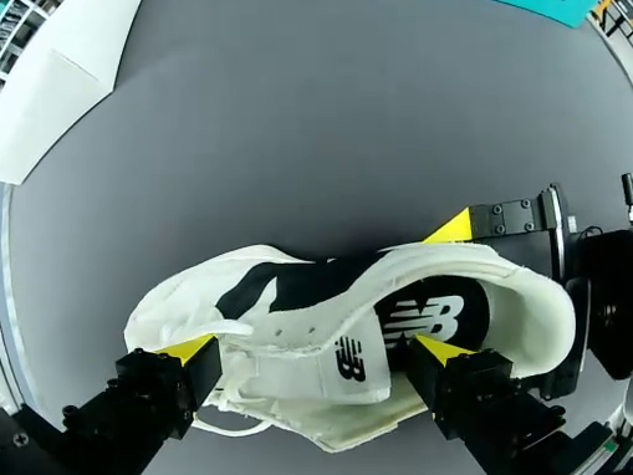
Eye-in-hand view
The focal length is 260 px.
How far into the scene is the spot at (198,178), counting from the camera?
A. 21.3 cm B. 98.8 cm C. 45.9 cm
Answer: A. 21.3 cm
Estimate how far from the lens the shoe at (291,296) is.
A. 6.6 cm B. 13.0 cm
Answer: B. 13.0 cm
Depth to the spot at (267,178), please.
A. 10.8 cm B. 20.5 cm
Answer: B. 20.5 cm
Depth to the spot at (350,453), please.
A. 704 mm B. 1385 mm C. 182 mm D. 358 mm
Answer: C. 182 mm
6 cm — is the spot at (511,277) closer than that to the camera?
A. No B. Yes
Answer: A. No
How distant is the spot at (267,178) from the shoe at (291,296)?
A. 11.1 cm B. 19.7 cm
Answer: A. 11.1 cm
